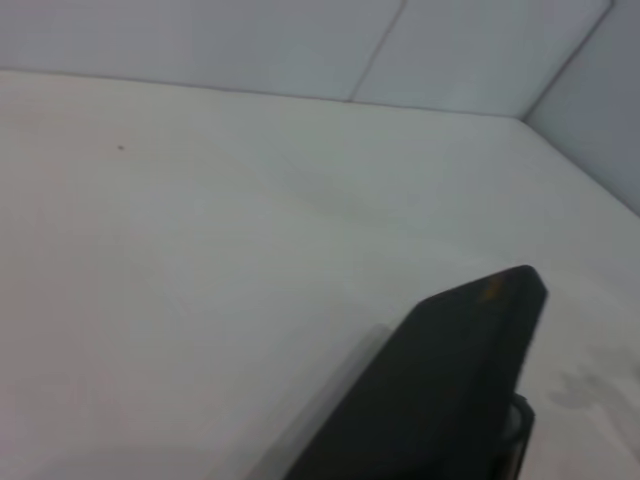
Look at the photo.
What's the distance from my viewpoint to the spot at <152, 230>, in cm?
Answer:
30.2 centimetres from the camera.
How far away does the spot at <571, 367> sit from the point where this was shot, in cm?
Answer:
40.2 centimetres, roughly.
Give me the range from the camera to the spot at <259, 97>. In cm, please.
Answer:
About 47.4 centimetres from the camera.
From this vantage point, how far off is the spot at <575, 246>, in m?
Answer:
0.579 metres from the camera.
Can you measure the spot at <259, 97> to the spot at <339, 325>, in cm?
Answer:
It's about 22.8 centimetres.
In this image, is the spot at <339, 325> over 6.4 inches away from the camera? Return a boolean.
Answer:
true
